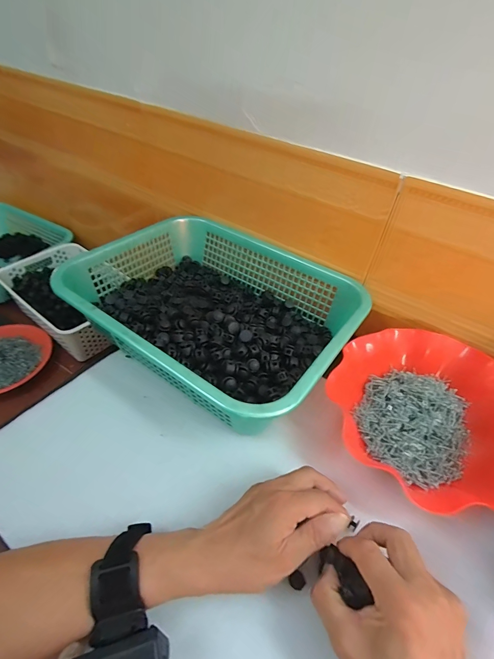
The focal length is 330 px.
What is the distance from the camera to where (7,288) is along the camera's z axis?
0.852 m

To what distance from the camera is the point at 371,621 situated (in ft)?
0.775

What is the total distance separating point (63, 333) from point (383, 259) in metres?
0.622

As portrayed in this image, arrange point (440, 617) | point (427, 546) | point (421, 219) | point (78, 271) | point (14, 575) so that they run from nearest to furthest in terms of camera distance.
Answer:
point (440, 617)
point (14, 575)
point (427, 546)
point (421, 219)
point (78, 271)

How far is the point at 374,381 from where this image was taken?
1.500ft

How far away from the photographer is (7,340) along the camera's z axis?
0.783 meters

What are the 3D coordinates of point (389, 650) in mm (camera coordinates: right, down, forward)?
(95, 213, 221)

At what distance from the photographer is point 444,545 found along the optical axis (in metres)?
0.341

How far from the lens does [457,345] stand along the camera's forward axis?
0.438m

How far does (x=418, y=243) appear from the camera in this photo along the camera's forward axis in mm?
440

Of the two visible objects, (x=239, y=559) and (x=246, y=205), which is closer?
(x=239, y=559)

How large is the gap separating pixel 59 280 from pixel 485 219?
547mm

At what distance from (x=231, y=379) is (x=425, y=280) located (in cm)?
30.7

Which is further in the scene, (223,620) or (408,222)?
(408,222)

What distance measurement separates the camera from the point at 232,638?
281 millimetres

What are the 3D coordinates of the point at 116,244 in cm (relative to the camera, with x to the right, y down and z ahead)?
(-21.5, -14.0, 54.6)

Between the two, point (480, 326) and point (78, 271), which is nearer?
point (480, 326)

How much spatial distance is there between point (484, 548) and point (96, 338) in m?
0.742

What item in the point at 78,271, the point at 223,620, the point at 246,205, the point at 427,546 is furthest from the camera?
the point at 246,205

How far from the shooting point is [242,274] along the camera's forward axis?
621mm

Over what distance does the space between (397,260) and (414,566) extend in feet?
1.180

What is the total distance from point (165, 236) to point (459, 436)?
21.55 inches

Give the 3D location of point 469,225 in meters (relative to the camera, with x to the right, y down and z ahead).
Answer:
(0.265, -0.124, 0.395)
